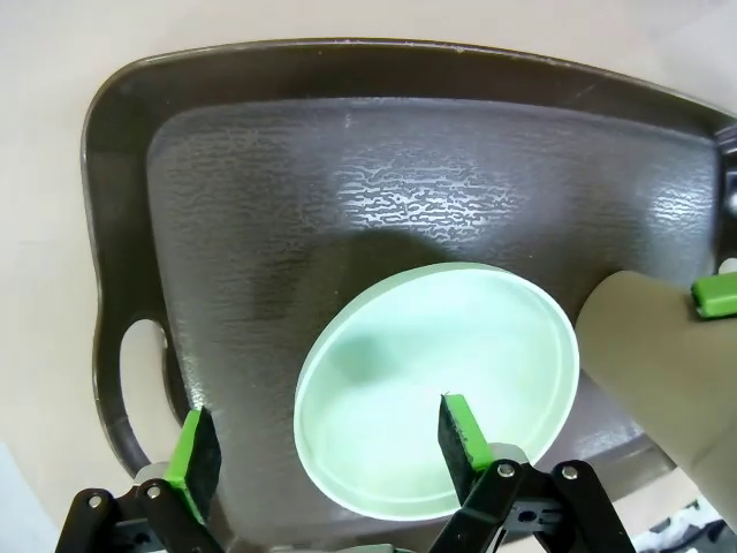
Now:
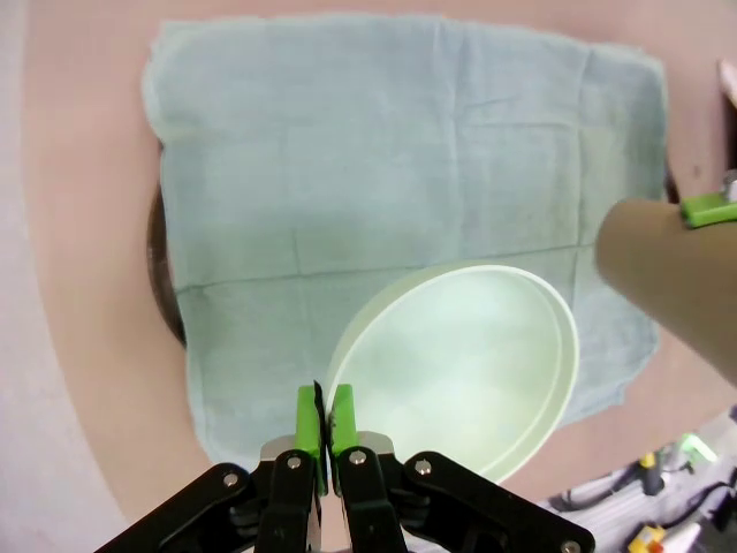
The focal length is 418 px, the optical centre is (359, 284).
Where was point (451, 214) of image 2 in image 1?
hidden
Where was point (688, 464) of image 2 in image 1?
[695, 503]
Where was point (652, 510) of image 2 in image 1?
[654, 541]
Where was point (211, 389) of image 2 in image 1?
hidden
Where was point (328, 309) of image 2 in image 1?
hidden
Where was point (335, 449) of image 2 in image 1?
on the gripper
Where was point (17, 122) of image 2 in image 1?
out of view
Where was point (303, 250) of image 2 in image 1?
hidden
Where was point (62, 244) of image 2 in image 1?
out of view
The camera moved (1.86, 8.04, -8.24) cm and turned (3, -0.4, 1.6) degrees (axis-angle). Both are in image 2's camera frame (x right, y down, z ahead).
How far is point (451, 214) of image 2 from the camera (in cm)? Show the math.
Match in image 1: hidden, so can't triangulate
Depth by eye ≈ 28.3 cm
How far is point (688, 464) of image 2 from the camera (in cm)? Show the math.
Match in image 1: (695, 503)
Lens distortion: too large to triangulate
Depth by eye ≈ 62.0 cm
